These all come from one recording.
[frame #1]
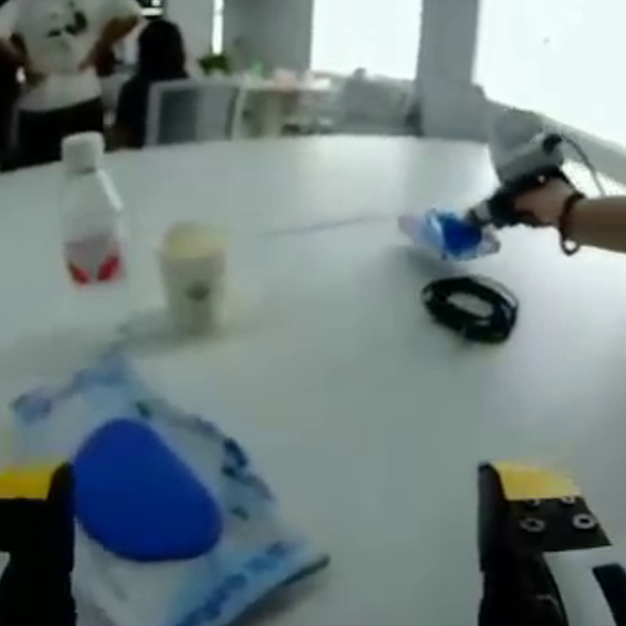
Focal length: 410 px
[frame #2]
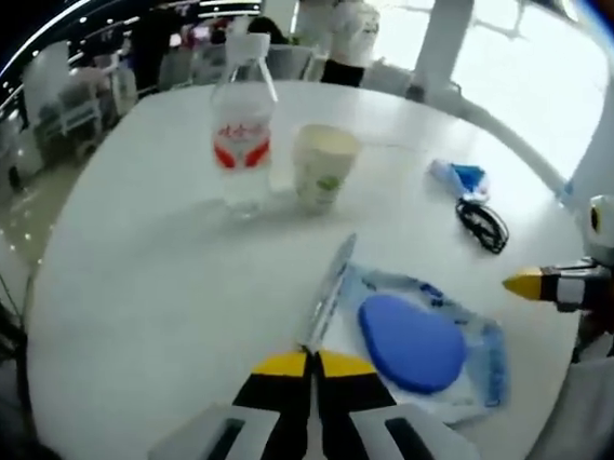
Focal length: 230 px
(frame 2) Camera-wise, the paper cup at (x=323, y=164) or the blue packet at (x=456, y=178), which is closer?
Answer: The paper cup.
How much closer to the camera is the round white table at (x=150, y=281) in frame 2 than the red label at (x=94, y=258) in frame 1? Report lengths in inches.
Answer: 4.7 in.
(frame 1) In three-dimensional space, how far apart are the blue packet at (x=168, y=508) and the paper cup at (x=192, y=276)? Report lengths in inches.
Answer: Approximately 7.1 in.
